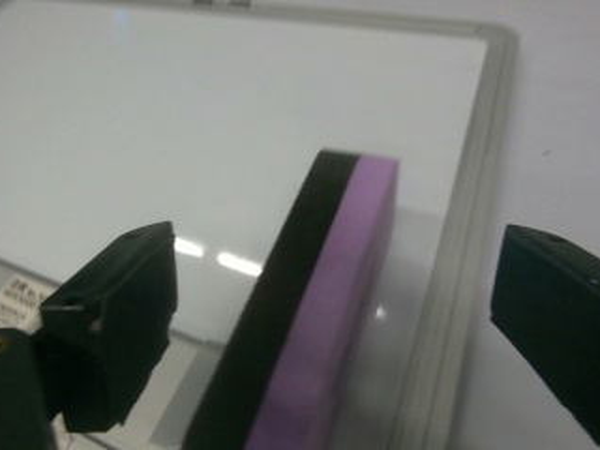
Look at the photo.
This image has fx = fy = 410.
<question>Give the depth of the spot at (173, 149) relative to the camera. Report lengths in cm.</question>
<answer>Around 23.0 cm.</answer>
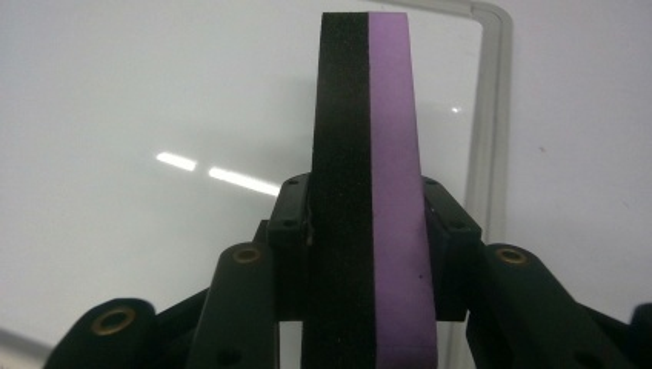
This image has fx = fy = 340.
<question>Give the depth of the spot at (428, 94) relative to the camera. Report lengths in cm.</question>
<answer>Around 18.2 cm.</answer>
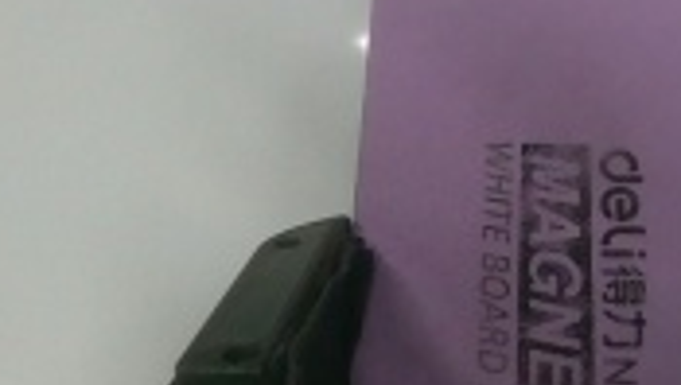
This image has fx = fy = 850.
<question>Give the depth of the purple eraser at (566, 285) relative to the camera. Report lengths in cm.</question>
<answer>Around 8.3 cm.</answer>
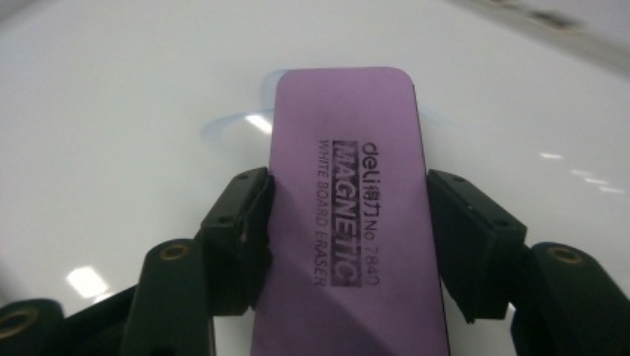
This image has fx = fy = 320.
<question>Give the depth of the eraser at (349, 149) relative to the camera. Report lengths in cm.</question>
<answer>Around 9.2 cm.</answer>
